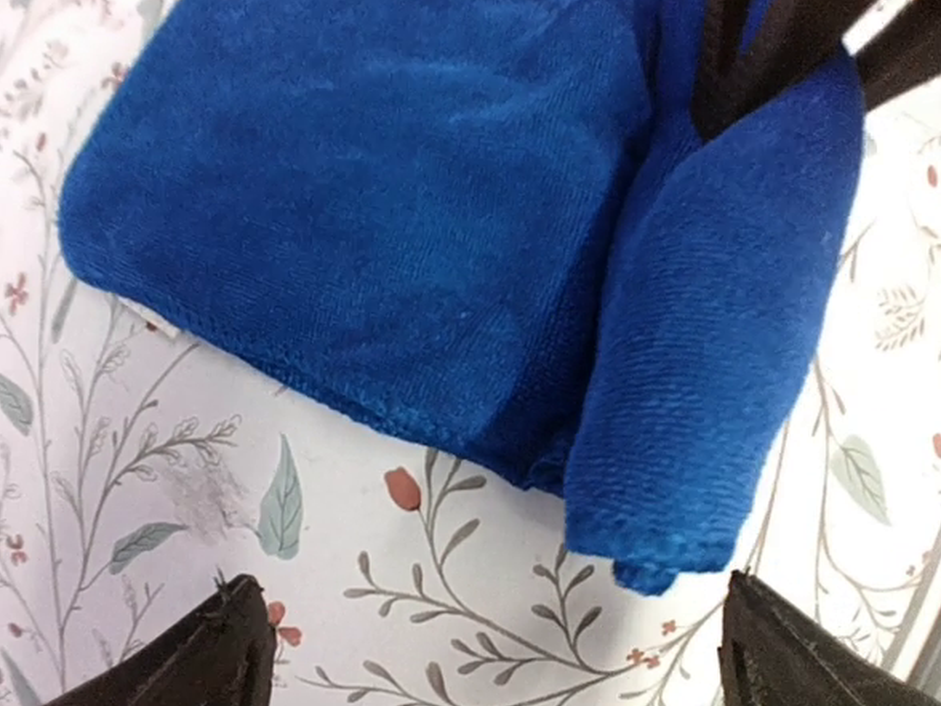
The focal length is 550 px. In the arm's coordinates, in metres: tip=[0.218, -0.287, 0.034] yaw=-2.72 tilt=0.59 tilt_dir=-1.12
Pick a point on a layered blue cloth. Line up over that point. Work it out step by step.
Layered blue cloth: pixel (426, 188)
Going straight down, the gripper lands at: (499, 568)
Gap right in the image ~ -0.017 m
Gap up in the image ~ 0.091 m
Image right, in the arm's axes = (cos(yaw), sin(yaw)) = (cos(-2.72), sin(-2.72)) = (-0.912, -0.409)
Image up, in the arm's axes = (-sin(yaw), cos(yaw)) = (0.409, -0.912)
Move = gap right * image right + gap up * image up = -0.017 * (-0.912, -0.409) + 0.091 * (0.409, -0.912) = (0.053, -0.076) m
Target = tip + move = (0.218, -0.287) + (0.053, -0.076) = (0.271, -0.363) m
Distance to move = sqrt(0.053**2 + (-0.076)**2) = 0.093 m
Lined up to begin with (within 0.02 m)? 0.093 >= 0.02, so no
